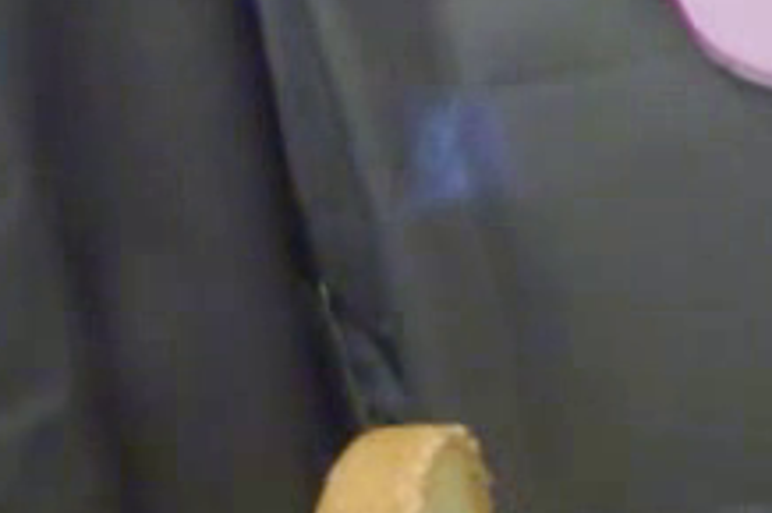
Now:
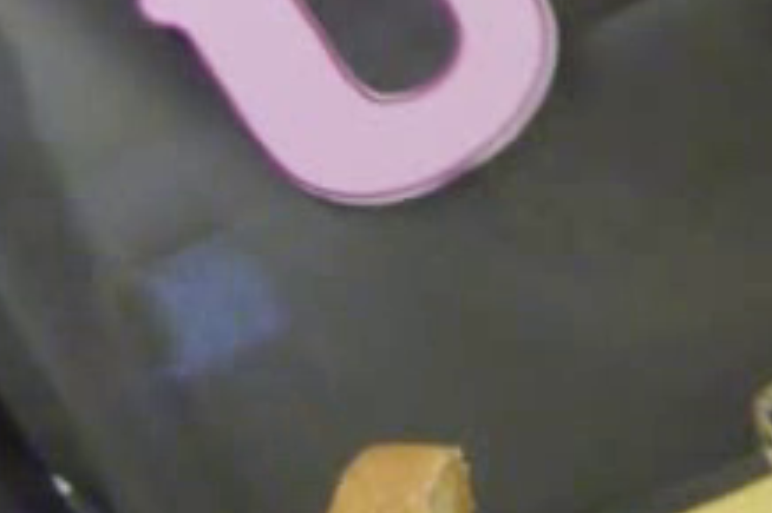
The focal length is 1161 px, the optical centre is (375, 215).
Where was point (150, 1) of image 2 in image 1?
out of view
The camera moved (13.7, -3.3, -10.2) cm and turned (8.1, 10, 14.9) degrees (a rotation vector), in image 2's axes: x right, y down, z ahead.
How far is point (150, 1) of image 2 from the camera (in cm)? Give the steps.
In image 1: out of view, so can't triangulate
Depth by eye ~ 98.8 cm
